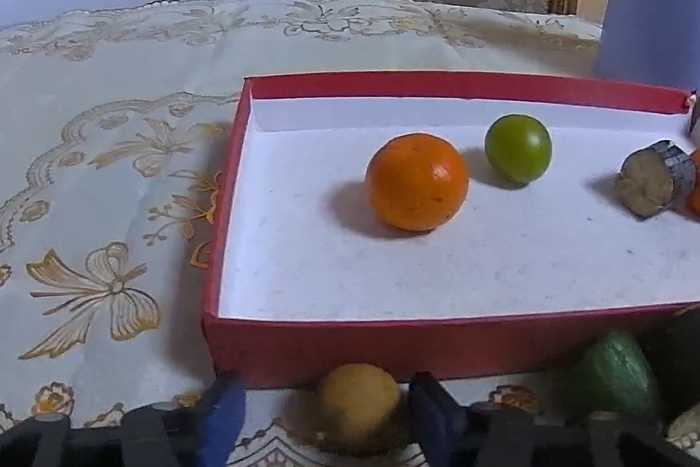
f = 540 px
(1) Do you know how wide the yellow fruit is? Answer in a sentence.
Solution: A grasp on the yellow fruit requires a jaw opening of about 0.9 inches.
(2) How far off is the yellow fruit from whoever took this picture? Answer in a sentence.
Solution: The distance between the lens and the yellow fruit is 5.6 inches.
